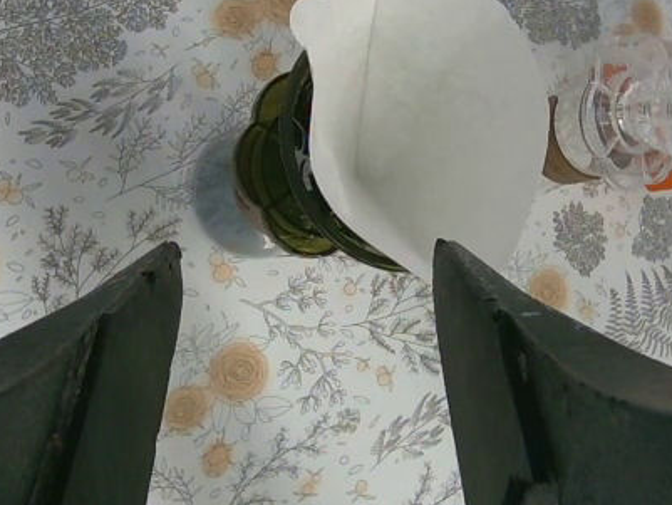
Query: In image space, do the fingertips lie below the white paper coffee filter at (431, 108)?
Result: yes
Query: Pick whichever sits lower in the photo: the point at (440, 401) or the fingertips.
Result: the point at (440, 401)
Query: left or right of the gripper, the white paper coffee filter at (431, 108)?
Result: right
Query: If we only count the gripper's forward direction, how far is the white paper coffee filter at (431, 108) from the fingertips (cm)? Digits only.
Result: 9.0
